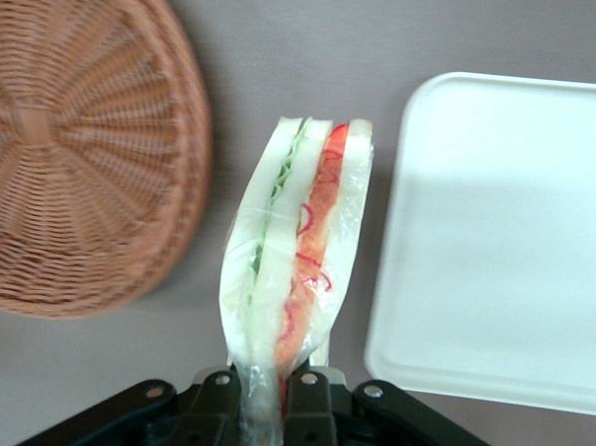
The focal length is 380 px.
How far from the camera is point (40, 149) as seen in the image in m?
0.305

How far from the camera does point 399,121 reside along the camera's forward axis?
0.927 feet

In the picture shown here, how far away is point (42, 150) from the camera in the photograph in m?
0.305

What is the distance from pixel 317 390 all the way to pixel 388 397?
0.067ft

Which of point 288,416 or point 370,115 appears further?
point 370,115

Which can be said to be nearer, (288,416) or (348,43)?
(288,416)

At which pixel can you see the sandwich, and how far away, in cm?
(298, 243), 14.2 cm

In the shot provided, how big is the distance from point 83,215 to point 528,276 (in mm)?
369

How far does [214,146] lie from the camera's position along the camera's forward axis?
30.4 cm

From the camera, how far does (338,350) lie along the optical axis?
0.348m

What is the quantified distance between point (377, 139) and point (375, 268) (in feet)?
0.349

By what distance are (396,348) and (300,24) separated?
0.276 metres

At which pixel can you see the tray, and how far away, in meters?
[500,233], 0.297 meters

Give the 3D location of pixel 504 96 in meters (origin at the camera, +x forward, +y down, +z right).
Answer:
(0.268, -0.090, 0.147)

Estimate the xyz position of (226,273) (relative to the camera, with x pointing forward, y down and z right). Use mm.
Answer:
(137, 18, -25)

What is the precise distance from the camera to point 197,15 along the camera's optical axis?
277 mm

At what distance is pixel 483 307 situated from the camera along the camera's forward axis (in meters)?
0.318

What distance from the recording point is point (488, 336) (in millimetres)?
325

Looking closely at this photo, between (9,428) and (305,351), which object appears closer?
(305,351)

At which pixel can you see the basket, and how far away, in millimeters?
(81, 153), 303 millimeters
